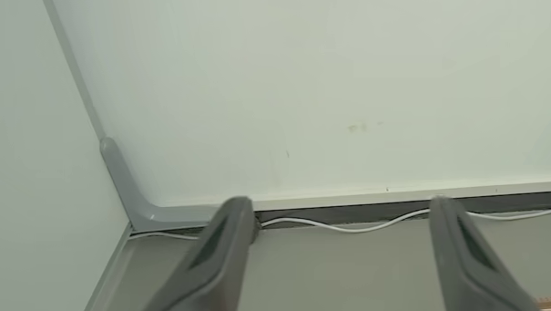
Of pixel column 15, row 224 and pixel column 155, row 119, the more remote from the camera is pixel column 155, row 119.
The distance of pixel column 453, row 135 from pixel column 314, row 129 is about 8.8 inches.
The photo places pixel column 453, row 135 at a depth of 27.3 inches.
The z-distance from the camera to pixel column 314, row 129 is 27.6 inches.
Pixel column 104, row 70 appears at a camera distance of 26.3 inches.
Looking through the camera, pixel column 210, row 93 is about 26.8 inches away.
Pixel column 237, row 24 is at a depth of 24.7 inches.
